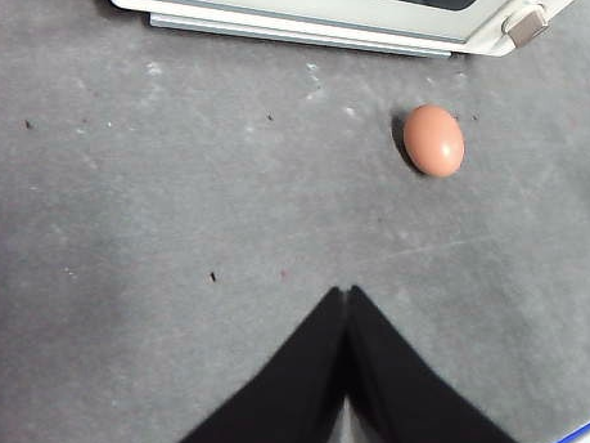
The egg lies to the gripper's right.
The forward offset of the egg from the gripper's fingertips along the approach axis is 0.312m.
